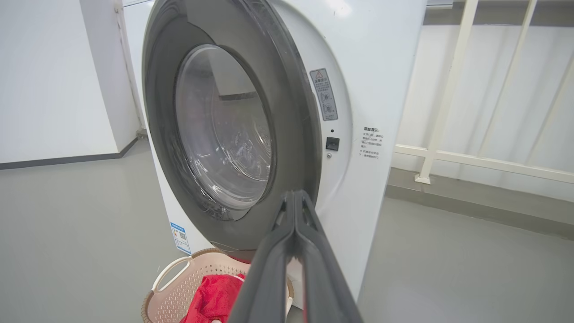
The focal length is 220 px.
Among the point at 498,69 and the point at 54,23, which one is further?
the point at 54,23

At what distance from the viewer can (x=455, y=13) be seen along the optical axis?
84.2 centimetres

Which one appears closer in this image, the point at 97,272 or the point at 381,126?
the point at 381,126

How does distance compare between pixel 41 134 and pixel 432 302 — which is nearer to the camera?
pixel 432 302

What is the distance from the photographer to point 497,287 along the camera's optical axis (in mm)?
607

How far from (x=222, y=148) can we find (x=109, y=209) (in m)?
0.783

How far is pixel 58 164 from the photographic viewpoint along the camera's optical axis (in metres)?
1.400

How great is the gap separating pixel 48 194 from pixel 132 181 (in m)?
0.389

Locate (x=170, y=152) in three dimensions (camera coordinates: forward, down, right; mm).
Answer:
(519, -17, -274)

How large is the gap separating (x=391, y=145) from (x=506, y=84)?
0.963 meters

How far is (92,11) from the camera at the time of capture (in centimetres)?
125.9

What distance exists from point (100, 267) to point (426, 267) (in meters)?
1.020

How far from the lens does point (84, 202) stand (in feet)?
3.281

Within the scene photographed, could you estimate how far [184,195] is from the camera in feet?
1.754

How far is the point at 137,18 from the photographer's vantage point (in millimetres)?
461

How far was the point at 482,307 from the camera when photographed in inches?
21.72

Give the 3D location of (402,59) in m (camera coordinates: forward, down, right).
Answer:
(0.275, -0.127, 0.148)
